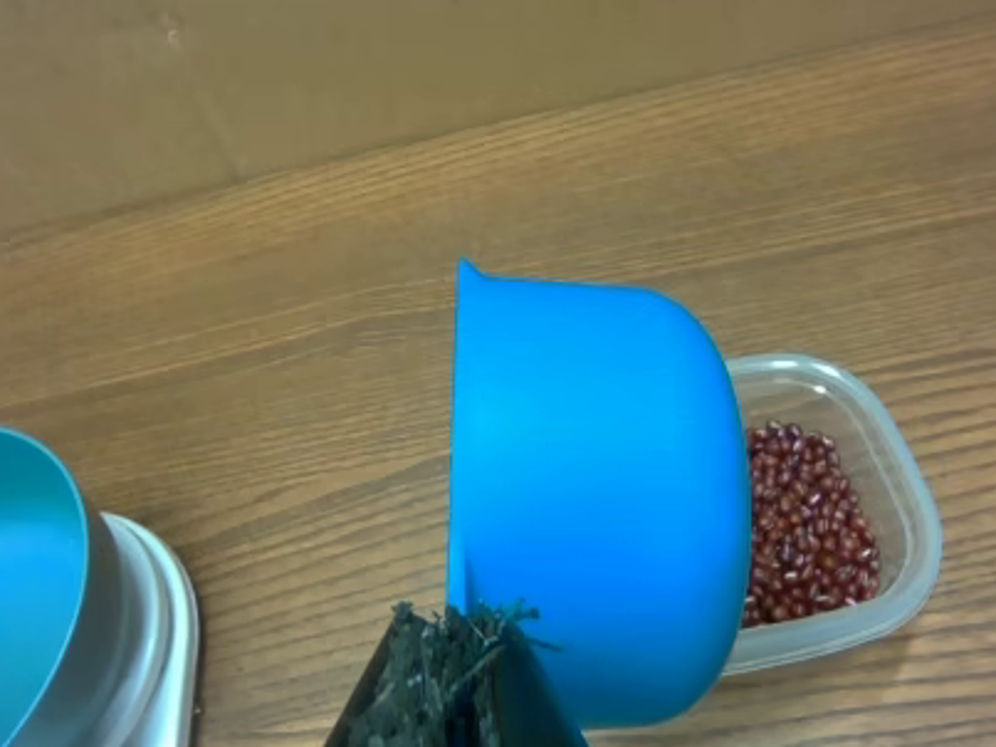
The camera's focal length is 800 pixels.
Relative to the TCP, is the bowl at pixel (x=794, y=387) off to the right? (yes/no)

yes

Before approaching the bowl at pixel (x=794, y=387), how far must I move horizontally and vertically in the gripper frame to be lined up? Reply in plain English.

In the gripper frame, pointing the fingers straight at the bowl at pixel (x=794, y=387) calls for a shift of 129 millimeters right and 74 millimeters down.

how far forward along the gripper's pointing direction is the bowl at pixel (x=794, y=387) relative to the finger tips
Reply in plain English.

The forward offset of the bowl at pixel (x=794, y=387) from the gripper's fingertips along the gripper's pointing direction is 226 millimeters.

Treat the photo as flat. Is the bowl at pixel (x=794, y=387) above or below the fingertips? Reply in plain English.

In the photo, the bowl at pixel (x=794, y=387) is above the fingertips.

